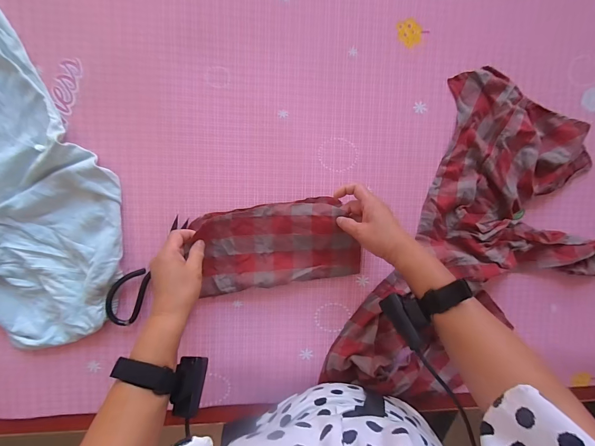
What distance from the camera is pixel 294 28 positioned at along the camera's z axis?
0.461 meters

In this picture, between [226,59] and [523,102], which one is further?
[523,102]

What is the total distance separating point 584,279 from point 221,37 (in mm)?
769

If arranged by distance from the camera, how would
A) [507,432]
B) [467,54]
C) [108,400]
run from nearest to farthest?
[507,432]
[108,400]
[467,54]

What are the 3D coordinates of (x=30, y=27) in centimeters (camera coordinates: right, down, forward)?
(-38.3, -28.1, 42.7)

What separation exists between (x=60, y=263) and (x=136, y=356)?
230 mm

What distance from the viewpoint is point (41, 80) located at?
17.03 inches

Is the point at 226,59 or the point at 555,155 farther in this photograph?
the point at 555,155

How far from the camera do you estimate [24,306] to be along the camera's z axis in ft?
1.534

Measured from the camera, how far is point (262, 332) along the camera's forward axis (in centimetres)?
51.1

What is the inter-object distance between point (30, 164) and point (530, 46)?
0.818 meters

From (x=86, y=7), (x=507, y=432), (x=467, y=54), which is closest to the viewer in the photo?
(x=507, y=432)

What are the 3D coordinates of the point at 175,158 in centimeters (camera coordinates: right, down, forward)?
(-18.9, -10.0, 46.4)

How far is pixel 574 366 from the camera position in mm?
604

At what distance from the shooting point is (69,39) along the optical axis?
43.5cm

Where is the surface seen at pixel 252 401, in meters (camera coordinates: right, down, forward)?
(-0.079, 0.316, 0.525)

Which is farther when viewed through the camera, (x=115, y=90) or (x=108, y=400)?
(x=115, y=90)

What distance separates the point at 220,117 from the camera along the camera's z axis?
0.466 meters

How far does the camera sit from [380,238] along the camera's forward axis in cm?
40.2

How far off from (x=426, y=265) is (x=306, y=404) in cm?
24.4

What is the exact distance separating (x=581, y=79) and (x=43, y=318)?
3.212ft

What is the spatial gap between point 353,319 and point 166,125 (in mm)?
441

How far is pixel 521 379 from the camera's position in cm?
29.5
